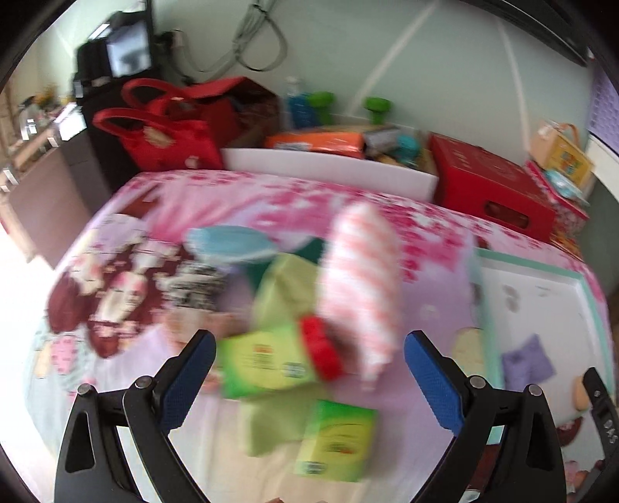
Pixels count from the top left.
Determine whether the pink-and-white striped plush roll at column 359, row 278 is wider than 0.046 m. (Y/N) Y
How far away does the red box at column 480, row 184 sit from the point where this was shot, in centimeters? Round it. About 37 cm
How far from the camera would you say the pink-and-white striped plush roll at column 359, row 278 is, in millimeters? About 163 mm
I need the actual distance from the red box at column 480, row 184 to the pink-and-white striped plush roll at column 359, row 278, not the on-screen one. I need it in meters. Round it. About 0.41 m
